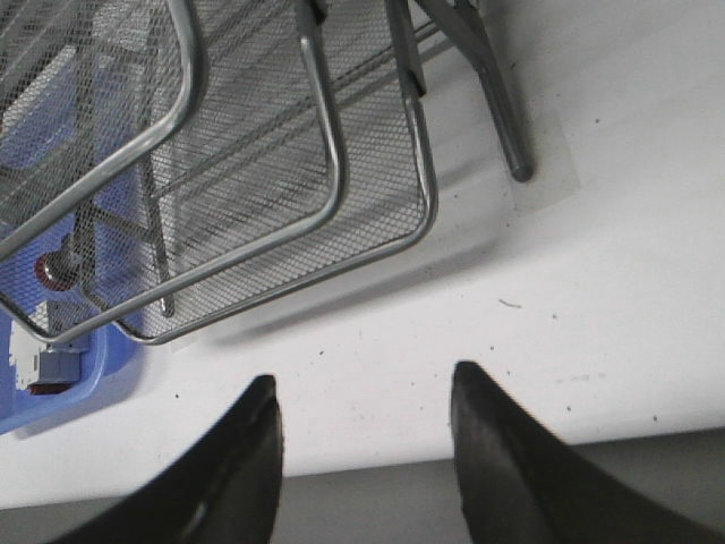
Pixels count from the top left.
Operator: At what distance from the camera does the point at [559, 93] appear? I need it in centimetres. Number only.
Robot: 26.3
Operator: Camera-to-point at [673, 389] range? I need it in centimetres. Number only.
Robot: 21.4
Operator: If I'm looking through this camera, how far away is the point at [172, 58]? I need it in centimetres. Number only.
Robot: 16.4
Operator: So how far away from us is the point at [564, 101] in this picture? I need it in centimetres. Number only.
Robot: 26.0
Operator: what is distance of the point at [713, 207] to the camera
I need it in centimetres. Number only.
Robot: 21.6
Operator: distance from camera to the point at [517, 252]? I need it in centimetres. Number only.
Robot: 26.2
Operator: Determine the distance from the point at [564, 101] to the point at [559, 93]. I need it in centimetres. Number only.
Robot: 0.5
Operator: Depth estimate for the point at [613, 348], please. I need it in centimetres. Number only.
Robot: 22.9
